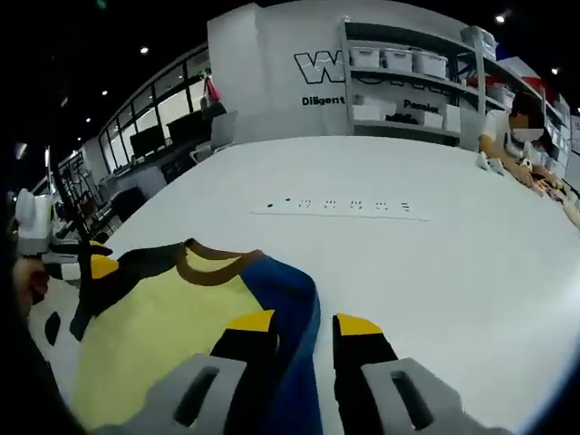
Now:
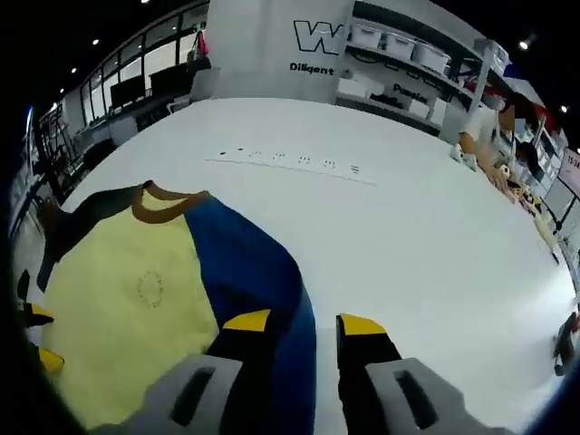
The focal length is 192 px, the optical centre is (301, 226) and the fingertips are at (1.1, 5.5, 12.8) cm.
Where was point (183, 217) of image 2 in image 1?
[240, 279]
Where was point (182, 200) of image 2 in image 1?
[234, 260]
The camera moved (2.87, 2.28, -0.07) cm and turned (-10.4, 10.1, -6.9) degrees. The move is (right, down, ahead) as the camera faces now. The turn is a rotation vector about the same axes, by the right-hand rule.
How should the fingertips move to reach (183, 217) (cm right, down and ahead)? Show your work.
Same point in image 1: (240, 279)
Lens distortion: too large to triangulate
Depth: about 18.4 cm
Right of the camera: about -13.1 cm
Down from the camera: about -1.0 cm
From the fingertips = (right, down, depth) - fingertips = (-13.1, -1.0, 18.4) - (1.1, 5.5, 12.8) = (-14.2, -6.5, 5.6) cm
Is that point where the fingertips would close? no
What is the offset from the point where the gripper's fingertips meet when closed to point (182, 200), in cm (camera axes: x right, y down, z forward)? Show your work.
Same point in image 1: (234, 260)
Lens distortion: too large to triangulate
Depth: about 20.0 cm
Right of the camera: about -14.5 cm
Down from the camera: about -3.2 cm
From the fingertips = (right, down, depth) - fingertips = (-14.5, -3.2, 20.0) - (1.1, 5.5, 12.8) = (-15.6, -8.7, 7.2) cm
Is that point where the fingertips would close? no
